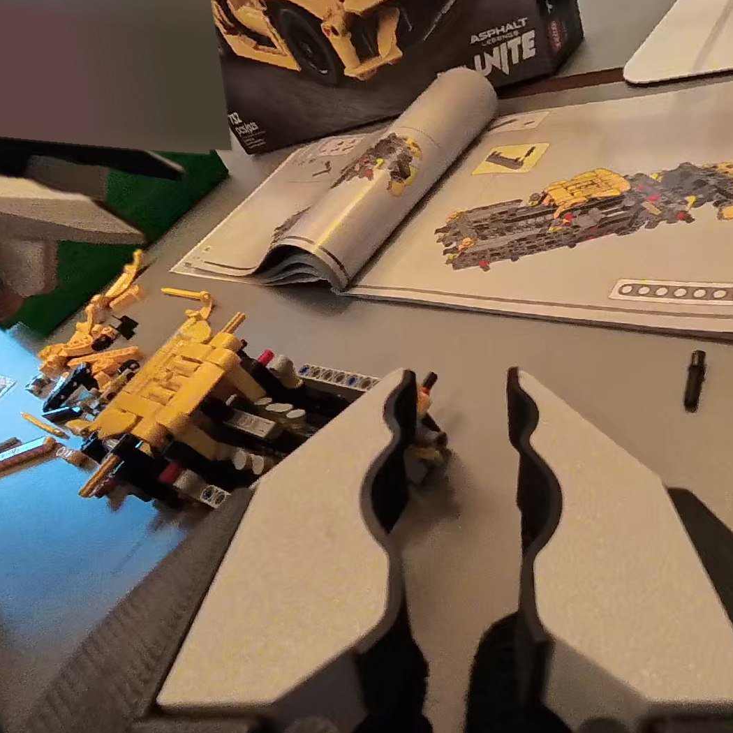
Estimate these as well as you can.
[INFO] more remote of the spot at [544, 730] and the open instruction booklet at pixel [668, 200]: The open instruction booklet at pixel [668, 200]
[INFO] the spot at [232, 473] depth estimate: 255 mm
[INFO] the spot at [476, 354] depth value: 269 mm
